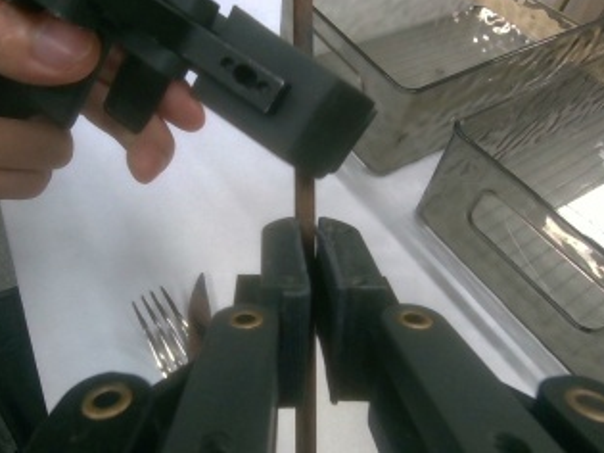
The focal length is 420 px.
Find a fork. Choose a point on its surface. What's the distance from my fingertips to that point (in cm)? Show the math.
Where the fingertips would meet: at (303, 247), depth ≈ 11.2 cm
Fork: at (163, 327), depth ≈ 23.2 cm
Forward = object depth − fingertip depth = 23.2 − 11.2 = 12.0 cm
Right of the fingertips ≈ -6.8 cm
Down from the fingertips ≈ 5.2 cm
Total distance = √(forward² + right² + down²) = √(12.0² + (-6.8)² + 5.2²) = 14.7 cm
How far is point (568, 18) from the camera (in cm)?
38.0
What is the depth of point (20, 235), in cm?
26.5
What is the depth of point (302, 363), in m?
0.07
